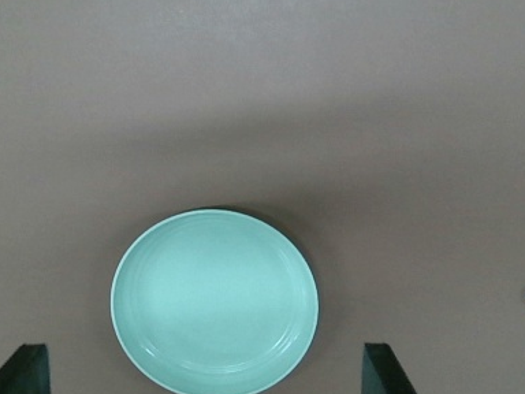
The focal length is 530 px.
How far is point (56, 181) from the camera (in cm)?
51.3
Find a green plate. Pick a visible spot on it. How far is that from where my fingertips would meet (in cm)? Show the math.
Where the fingertips would meet: at (207, 355), depth ≈ 16.4 cm
Green plate: at (213, 292), depth ≈ 52.6 cm
Ahead = object depth - fingertip depth = 52.6 - 16.4 = 36.2 cm
Right of the fingertips ≈ -1.6 cm
Down from the fingertips ≈ 7.4 cm
Straight-line distance = sqrt(ahead^2 + right^2 + down^2) = sqrt(36.2^2 + (-1.6)^2 + 7.4^2) = 37.0 cm
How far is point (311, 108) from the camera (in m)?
0.491
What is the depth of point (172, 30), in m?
0.481
